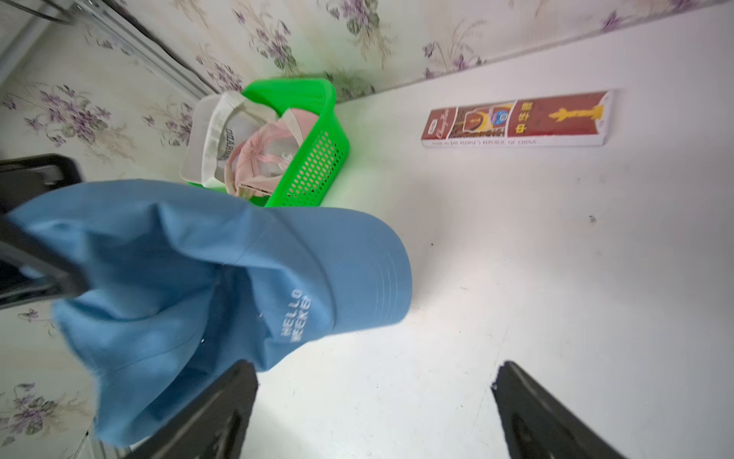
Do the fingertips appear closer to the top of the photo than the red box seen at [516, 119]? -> No.
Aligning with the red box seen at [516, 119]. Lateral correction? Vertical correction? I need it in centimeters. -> Right: 16.1 centimetres, then up: 6.1 centimetres.
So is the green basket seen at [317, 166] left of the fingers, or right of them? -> Left.
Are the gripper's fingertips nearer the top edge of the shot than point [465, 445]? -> Yes.
